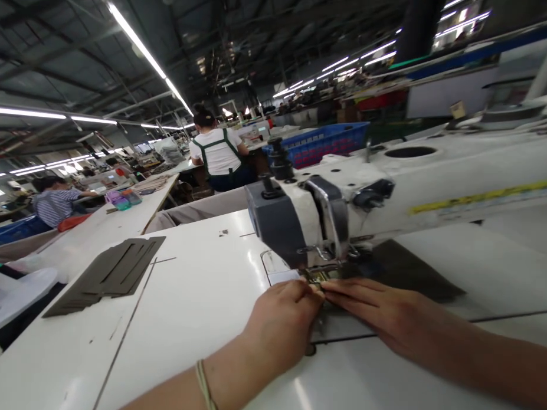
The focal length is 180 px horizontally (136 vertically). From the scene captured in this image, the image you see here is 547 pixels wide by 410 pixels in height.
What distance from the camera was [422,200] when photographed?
0.560 ft

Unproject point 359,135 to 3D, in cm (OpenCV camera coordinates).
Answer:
(59.1, -66.3, 155.7)

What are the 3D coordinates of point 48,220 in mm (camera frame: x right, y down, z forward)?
(-2072, 187, 1242)

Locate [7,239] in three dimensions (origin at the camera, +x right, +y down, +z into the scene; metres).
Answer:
(-2.577, 0.449, 1.190)

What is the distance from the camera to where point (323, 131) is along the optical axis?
180.6 centimetres

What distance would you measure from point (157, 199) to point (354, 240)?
3.949 ft

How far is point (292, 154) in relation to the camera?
1344 millimetres

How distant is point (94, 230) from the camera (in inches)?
32.00

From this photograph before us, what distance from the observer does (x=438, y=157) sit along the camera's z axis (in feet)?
0.561

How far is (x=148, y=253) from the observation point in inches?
16.63

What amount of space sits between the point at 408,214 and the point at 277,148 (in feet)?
5.146

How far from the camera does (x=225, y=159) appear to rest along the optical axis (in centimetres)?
134.4

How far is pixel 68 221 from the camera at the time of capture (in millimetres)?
918

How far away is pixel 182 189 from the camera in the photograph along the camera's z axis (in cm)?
168.8
